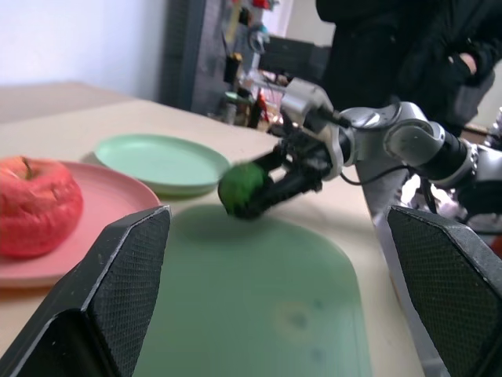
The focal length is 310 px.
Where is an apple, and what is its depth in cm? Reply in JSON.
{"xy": [41, 194], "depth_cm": 22.0}
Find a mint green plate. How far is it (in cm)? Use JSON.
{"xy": [176, 166], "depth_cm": 47.5}
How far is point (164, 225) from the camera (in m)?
0.093
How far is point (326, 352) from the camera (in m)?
0.229
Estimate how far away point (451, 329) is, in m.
0.070
